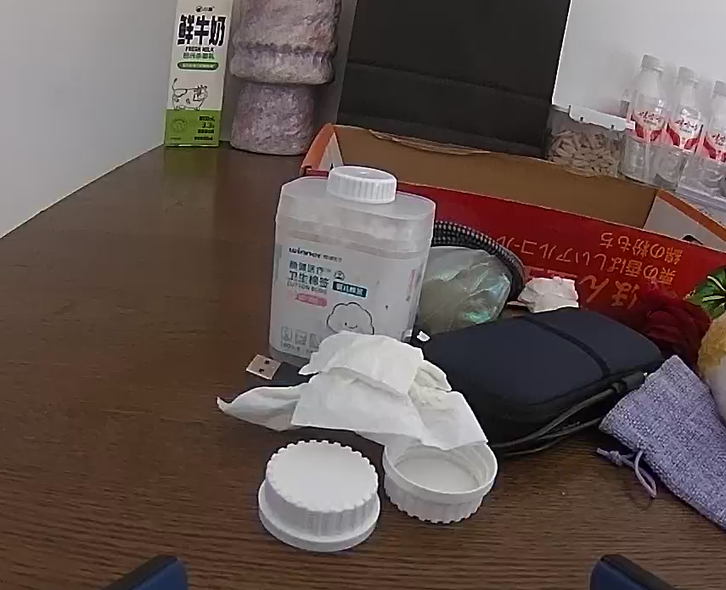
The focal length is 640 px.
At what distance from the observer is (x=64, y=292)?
345 mm

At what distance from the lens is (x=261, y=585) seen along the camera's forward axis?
0.173 meters

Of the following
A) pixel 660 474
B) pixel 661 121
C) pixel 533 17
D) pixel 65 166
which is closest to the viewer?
pixel 660 474

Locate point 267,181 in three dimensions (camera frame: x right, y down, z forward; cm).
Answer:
(-9.9, -11.9, 64.6)

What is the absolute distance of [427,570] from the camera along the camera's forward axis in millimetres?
187

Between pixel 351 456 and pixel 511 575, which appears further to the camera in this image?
pixel 351 456

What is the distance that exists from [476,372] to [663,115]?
0.725 m

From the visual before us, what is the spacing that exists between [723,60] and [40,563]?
1010mm

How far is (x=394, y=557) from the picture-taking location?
0.191 m

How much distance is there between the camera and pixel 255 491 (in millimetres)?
213

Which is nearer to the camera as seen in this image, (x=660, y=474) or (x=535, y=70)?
(x=660, y=474)

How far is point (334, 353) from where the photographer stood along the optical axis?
24.0 cm

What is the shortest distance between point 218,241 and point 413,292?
0.219 meters

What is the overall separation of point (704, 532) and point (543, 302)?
0.178 meters

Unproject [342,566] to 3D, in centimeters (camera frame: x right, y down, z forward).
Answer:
(-0.7, 8.4, 18.4)

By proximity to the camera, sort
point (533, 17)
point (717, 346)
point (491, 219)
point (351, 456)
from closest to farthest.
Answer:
point (351, 456) < point (717, 346) < point (491, 219) < point (533, 17)

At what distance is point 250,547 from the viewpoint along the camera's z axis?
187 millimetres

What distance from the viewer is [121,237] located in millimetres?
439

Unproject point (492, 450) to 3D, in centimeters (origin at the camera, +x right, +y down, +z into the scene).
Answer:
(5.1, 6.0, 23.7)

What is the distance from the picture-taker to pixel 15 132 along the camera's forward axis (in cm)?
88.3

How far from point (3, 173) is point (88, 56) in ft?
0.788

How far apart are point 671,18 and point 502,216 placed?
26.35 inches
